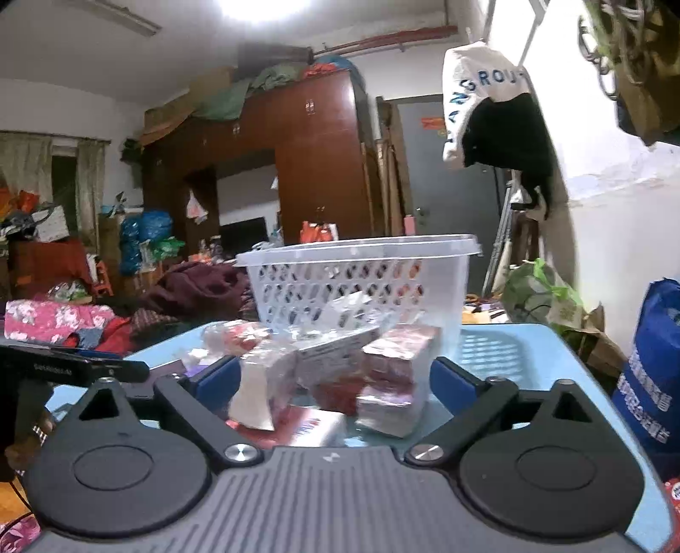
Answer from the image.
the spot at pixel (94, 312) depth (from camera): 5.0ft
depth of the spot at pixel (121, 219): 9.8ft
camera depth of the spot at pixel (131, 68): 8.0ft
